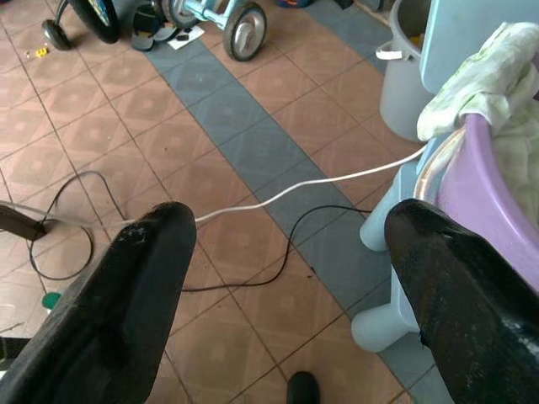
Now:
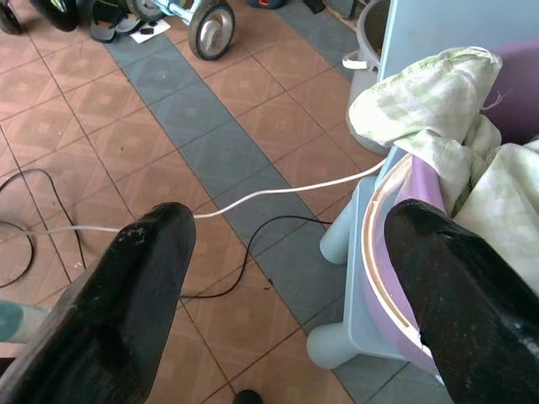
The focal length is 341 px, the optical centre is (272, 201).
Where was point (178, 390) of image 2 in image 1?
[230, 373]
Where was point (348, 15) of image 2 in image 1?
[377, 8]
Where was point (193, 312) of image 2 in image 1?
[240, 300]
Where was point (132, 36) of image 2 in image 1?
[170, 43]
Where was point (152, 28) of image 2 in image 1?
[187, 34]
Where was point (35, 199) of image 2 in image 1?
[91, 198]
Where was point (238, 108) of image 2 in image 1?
[273, 105]
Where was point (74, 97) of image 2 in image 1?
[120, 103]
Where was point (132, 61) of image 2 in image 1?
[171, 67]
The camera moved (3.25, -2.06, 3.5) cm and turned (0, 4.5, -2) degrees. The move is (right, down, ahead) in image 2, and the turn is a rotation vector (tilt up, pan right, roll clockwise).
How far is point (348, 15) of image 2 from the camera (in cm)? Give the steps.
Match in image 1: (377, 8)
Lens distortion: small
Without the rotation = (377, 8) rotated by (0, -4.5, 2) degrees = (355, 15)
Disparity in x = 355 − 348 = 7 px, too small to triangulate
Estimated depth ≈ 115.0 cm
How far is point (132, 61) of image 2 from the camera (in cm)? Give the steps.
Match in image 1: (171, 67)
Lens distortion: small
Without the rotation = (171, 67) rotated by (0, -4.5, 2) degrees = (146, 59)
Disparity in x = 146 − 132 = 14 px
Pixels from centre = 146 − 272 = -126 px
Depth = (focal length × move right − pixels from centre × move ahead) ÷ disparity = (341 × 3.25 − (-126) × 3.5) ÷ 14 = (1108.25 − (-441)) ÷ 14 = 1549.25 ÷ 14 = 110.7 cm
